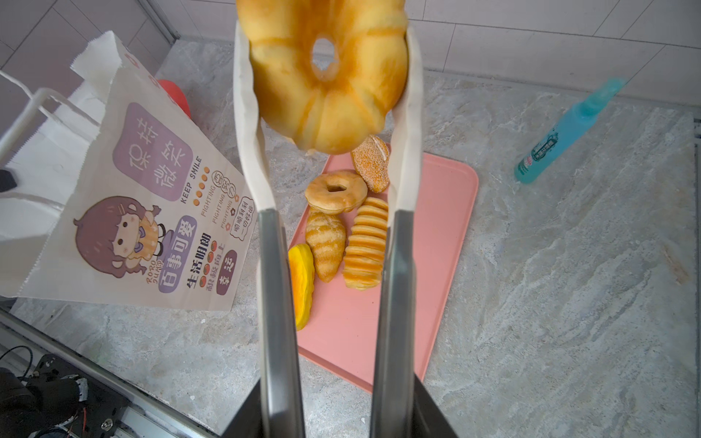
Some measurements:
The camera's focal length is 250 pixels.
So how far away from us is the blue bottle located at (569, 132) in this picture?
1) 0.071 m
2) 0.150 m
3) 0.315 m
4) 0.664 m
3
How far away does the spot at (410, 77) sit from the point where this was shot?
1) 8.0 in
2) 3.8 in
2
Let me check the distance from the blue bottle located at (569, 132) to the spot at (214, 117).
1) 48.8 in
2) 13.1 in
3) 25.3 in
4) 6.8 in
3
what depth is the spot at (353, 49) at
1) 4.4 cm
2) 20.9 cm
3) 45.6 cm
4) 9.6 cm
4
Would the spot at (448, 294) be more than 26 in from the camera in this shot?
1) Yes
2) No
2
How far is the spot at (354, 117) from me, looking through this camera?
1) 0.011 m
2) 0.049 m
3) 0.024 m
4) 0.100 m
4
